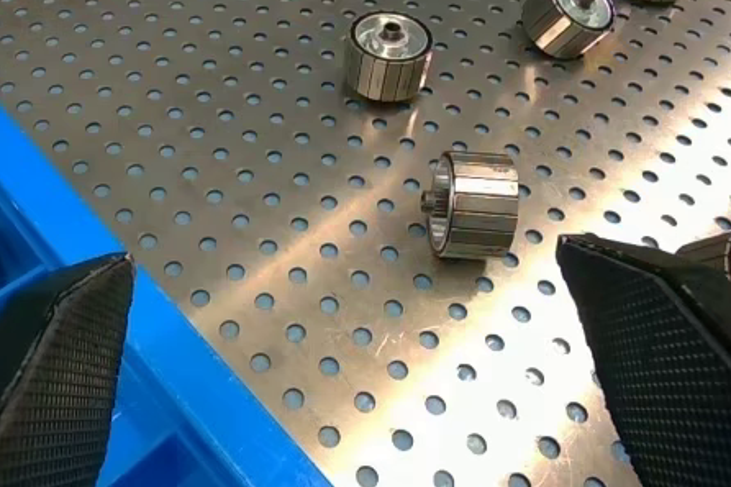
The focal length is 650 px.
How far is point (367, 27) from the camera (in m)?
0.273
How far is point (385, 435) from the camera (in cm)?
19.0
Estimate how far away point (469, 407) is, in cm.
19.7
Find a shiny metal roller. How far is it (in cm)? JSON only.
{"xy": [389, 45], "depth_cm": 26.7}
